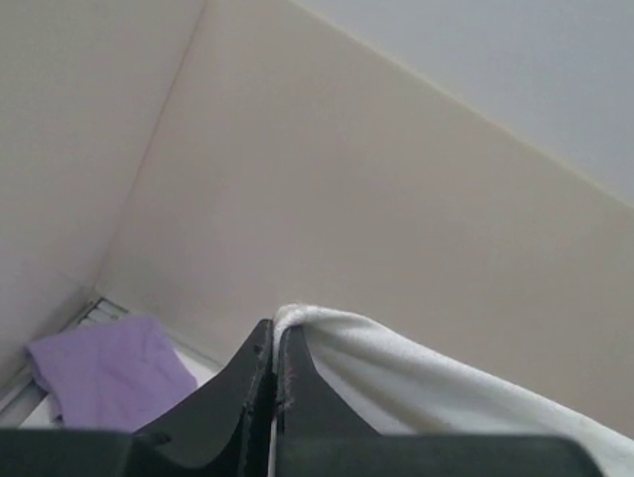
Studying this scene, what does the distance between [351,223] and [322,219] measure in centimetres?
4.1

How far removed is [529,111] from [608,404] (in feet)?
1.475

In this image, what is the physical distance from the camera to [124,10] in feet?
1.722

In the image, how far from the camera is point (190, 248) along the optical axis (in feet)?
2.832

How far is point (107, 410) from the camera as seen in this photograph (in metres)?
0.721

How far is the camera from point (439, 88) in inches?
27.81

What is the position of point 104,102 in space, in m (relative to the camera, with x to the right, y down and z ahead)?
(-0.219, -0.139, 0.587)

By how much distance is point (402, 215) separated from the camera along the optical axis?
777mm

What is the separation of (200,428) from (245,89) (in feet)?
2.315

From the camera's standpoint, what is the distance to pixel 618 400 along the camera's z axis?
834 mm

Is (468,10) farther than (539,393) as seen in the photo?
No

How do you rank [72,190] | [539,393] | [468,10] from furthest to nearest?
[539,393] > [468,10] > [72,190]

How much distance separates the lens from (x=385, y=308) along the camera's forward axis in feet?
2.760

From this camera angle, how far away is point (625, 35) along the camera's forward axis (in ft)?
2.220

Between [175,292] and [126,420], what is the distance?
0.777 feet

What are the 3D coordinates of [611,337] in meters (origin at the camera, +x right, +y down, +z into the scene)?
(0.408, 0.138, 0.794)

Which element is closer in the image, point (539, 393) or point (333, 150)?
point (333, 150)

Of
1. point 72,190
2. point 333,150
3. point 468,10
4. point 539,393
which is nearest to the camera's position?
point 72,190

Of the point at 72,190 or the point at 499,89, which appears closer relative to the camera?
the point at 72,190

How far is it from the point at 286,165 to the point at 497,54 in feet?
0.974

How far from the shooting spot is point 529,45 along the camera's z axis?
0.697 metres

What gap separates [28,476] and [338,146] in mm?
736

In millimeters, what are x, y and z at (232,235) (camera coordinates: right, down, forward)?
(-124, -4, 839)
